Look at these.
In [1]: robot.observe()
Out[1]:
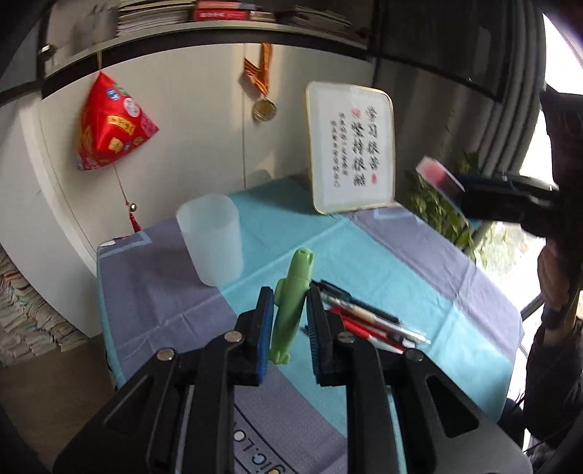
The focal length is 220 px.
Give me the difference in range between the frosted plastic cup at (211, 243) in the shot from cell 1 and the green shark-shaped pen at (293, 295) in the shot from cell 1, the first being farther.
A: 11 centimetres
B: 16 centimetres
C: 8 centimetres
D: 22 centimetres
A: 11 centimetres
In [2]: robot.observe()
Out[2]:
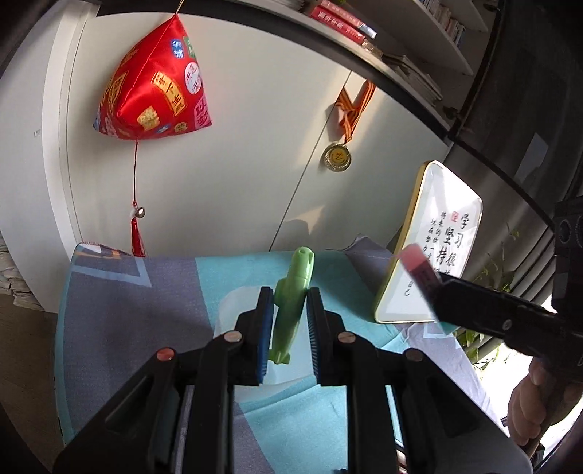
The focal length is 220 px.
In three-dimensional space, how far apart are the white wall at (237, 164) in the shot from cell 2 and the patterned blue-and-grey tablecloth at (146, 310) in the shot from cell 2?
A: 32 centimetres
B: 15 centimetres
A: 32 centimetres
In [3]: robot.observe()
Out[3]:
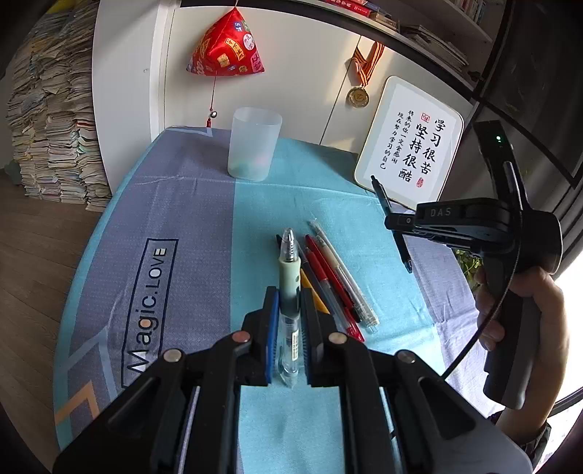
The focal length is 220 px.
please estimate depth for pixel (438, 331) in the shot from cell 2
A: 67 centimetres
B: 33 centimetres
B: 33 centimetres
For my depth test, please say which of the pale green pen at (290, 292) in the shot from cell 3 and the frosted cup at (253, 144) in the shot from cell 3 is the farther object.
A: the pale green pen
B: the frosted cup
B: the frosted cup
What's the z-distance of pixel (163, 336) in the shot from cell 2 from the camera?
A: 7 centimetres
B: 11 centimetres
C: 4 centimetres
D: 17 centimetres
D: 17 centimetres
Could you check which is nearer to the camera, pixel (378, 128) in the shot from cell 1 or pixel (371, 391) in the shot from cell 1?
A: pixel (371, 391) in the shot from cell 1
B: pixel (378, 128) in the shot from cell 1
A: pixel (371, 391) in the shot from cell 1
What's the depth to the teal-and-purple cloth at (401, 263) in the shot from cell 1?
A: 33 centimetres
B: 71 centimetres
A: 33 centimetres
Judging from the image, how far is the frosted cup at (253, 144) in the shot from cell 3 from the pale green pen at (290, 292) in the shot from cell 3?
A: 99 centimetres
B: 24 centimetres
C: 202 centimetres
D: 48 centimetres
B: 24 centimetres
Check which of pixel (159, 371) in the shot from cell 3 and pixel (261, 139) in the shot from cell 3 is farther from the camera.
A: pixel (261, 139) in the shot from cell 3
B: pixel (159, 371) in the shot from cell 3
A: pixel (261, 139) in the shot from cell 3
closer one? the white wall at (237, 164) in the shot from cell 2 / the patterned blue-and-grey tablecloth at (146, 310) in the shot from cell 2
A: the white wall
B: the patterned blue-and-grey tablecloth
B: the patterned blue-and-grey tablecloth
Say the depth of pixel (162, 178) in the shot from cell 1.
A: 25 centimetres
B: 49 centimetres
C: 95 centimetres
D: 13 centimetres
B: 49 centimetres
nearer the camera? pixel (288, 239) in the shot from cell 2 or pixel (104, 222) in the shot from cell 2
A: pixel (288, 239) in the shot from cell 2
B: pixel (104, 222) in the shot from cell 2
B: pixel (104, 222) in the shot from cell 2
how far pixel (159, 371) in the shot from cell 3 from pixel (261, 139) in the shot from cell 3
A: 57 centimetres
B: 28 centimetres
B: 28 centimetres
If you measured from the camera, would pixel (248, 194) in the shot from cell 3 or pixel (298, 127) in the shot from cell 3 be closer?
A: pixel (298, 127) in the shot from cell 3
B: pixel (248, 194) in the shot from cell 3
B: pixel (248, 194) in the shot from cell 3
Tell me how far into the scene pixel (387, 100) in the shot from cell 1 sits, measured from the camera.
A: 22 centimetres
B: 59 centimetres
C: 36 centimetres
C: 36 centimetres
